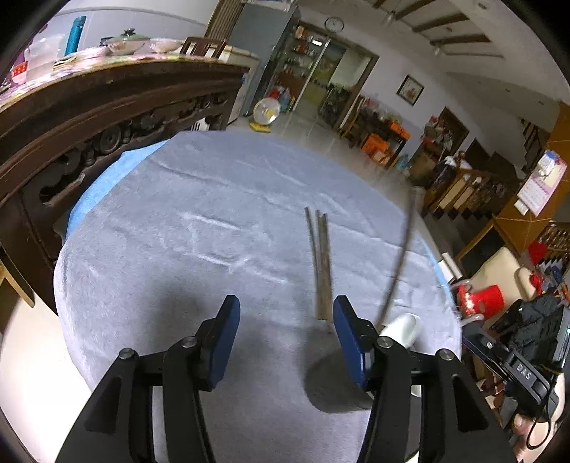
Going by depth from the camera, is the surface at (250, 253) the nearer one relative to the surface at (264, 347)? Yes or no?
No

Going by depth from the camera, is the surface at (333, 200) the nearer one relative to the surface at (429, 164)? Yes or no?
Yes

Going by depth from the camera, is the surface at (291, 352) the nearer one relative to the surface at (273, 264)? Yes or no?
Yes

Work out how far the surface at (294, 115) is from the camera's viewpoint.
375 centimetres

Judging from the image, how far is the surface at (250, 253) from the surface at (264, 347)?
14 centimetres

The surface at (291, 352) is how far from the surface at (273, 264)?
13 centimetres

